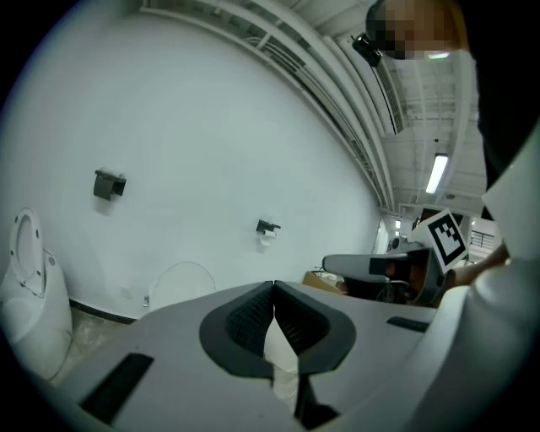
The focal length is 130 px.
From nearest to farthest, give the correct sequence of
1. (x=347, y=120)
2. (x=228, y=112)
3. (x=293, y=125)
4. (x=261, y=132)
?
1. (x=228, y=112)
2. (x=261, y=132)
3. (x=293, y=125)
4. (x=347, y=120)

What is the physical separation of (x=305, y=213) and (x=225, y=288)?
1.05 meters

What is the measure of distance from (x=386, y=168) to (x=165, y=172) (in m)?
2.79

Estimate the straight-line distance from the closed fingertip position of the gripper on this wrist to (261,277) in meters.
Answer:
1.15

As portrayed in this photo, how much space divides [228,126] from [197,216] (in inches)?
25.85

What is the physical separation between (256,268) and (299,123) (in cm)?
147.7

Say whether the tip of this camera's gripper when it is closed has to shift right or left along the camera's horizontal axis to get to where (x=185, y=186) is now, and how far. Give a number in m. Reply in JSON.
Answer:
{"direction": "left", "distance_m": 0.544}

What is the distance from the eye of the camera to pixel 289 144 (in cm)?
107.7

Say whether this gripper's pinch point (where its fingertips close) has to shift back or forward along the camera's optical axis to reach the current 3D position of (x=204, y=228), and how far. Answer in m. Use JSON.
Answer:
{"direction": "forward", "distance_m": 0.694}

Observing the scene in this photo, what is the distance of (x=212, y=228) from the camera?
834mm

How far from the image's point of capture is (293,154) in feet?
3.66

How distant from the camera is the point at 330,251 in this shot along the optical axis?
5.767 ft

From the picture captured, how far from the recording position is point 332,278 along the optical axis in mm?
1406

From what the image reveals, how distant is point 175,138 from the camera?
59.4 cm

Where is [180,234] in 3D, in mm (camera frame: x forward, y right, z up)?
(718, -590, -106)

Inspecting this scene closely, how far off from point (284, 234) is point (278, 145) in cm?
81.8

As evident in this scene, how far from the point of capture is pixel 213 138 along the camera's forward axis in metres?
0.73

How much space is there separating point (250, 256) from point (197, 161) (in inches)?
31.92

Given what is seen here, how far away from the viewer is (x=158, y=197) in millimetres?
610

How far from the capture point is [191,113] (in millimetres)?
603

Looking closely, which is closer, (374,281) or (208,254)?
(374,281)

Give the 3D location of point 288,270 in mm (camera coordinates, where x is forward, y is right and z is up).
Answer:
(1322, 181, -574)

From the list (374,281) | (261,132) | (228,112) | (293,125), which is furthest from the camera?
(293,125)

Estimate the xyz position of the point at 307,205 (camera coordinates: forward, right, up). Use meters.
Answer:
(1.331, 0.385, 0.132)

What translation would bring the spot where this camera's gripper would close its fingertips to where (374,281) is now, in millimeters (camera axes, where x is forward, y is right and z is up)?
(0, 106, -17)

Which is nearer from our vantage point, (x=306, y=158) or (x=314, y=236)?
(x=306, y=158)

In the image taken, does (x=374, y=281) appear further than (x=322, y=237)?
No
